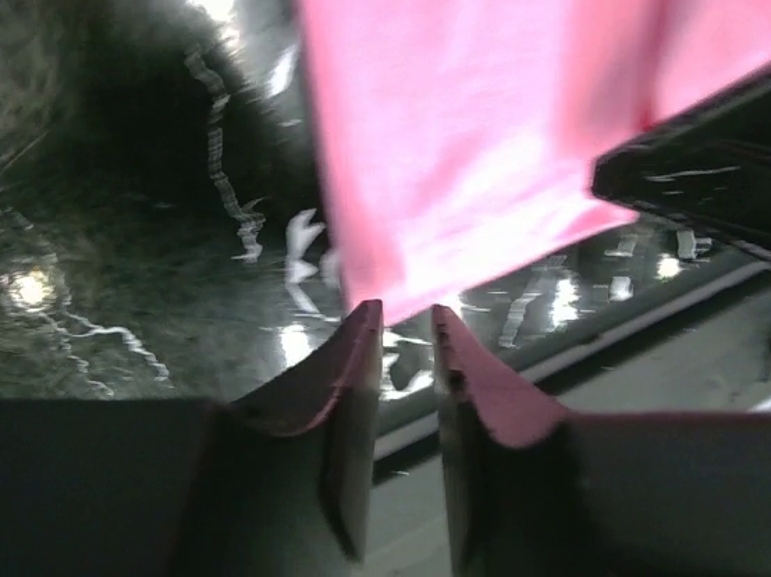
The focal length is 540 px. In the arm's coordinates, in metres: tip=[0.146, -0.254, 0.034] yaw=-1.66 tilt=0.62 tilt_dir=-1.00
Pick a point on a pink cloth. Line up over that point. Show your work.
Pink cloth: at (490, 47)
Where the gripper would land: (381, 290)
Gap right in the picture ~ 0.034 m
Gap up in the picture ~ 0.066 m
Picture right, in the arm's axes = (cos(yaw), sin(yaw)) = (cos(-1.66), sin(-1.66)) = (-0.089, -0.996)
Picture up, in the arm's axes = (-sin(yaw), cos(yaw)) = (0.996, -0.089)
Move = gap right * picture right + gap up * picture up = 0.034 * (-0.089, -0.996) + 0.066 * (0.996, -0.089) = (0.063, -0.040) m
Target = tip + move = (0.146, -0.254) + (0.063, -0.040) = (0.209, -0.294) m
Distance to move = sqrt(0.063**2 + (-0.040)**2) = 0.075 m
Lined up already (within 0.02 m)? 0.075 >= 0.02, so no
